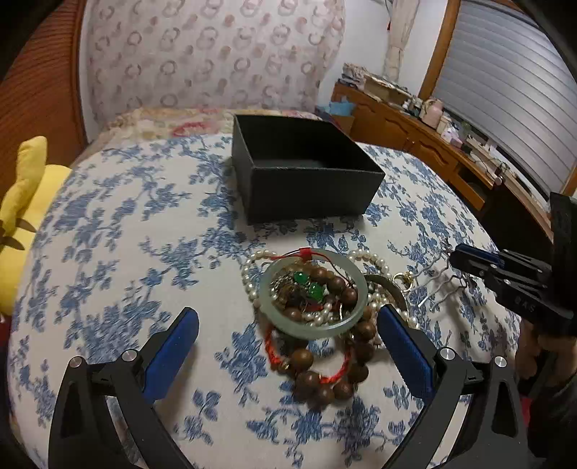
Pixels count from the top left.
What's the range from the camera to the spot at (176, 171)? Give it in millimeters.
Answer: 223 millimeters
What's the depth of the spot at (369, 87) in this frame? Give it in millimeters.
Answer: 1443 millimeters
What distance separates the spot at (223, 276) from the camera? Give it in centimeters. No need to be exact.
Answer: 16 centimeters
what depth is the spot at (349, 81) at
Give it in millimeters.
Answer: 1670 millimeters
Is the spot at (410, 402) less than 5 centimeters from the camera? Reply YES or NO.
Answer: NO
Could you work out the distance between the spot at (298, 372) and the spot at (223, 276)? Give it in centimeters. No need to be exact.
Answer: 8 centimeters
